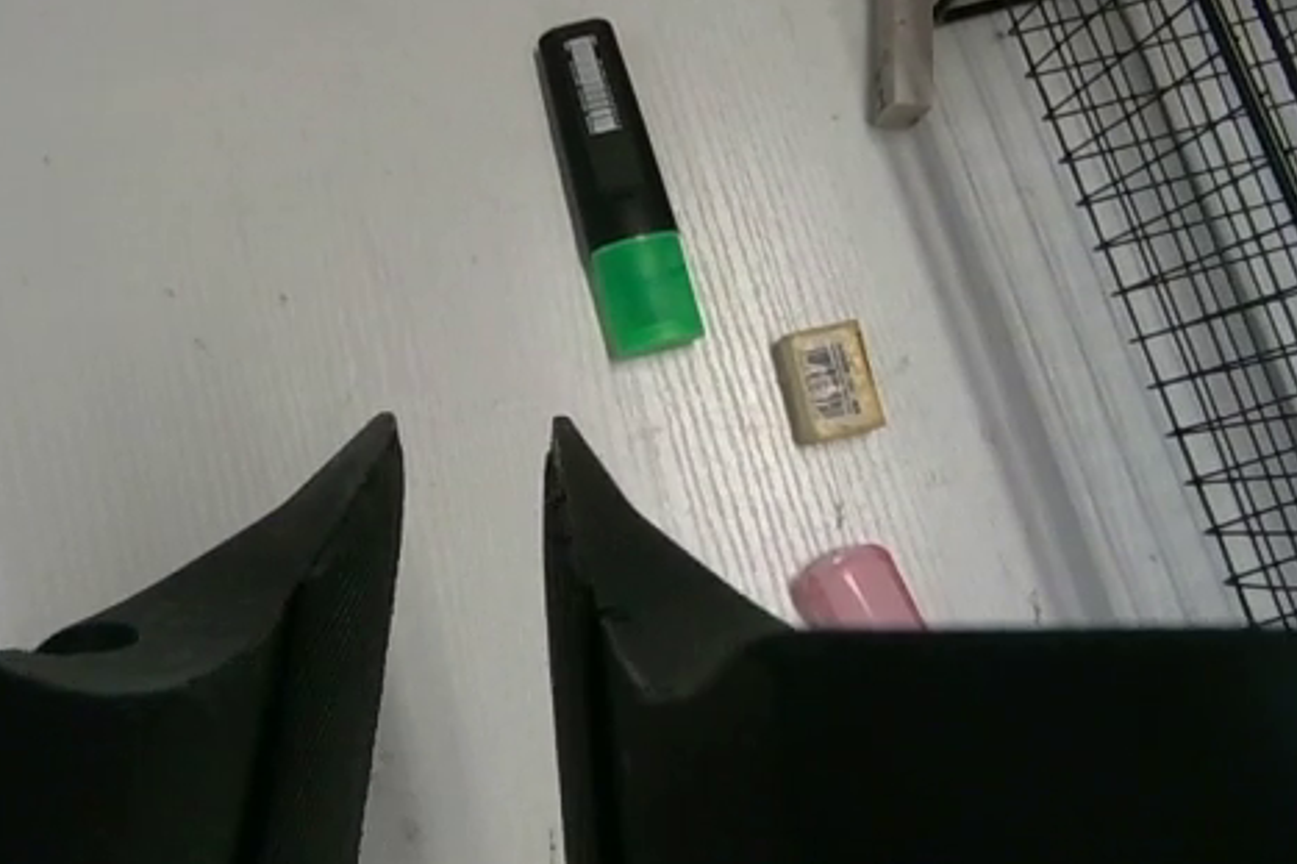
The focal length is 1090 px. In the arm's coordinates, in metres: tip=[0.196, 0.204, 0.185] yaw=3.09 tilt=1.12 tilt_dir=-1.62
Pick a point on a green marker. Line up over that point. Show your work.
Green marker: at (642, 290)
Going straight down, the gripper lands at: (502, 515)
Gap right in the image ~ 0.041 m
Gap up in the image ~ 0.063 m
Image right, in the arm's axes = (cos(yaw), sin(yaw)) = (cos(3.09), sin(3.09)) = (-0.999, 0.052)
Image up, in the arm's axes = (-sin(yaw), cos(yaw)) = (-0.052, -0.999)
Move = gap right * image right + gap up * image up = 0.041 * (-0.999, 0.052) + 0.063 * (-0.052, -0.999) = (-0.044, -0.061) m
New position = tip + move = (0.196, 0.204) + (-0.044, -0.061) = (0.152, 0.143) m
Distance to move = sqrt((-0.044)**2 + (-0.061)**2) = 0.075 m
Lined up already (within 0.02 m)? 0.075 >= 0.02, so no
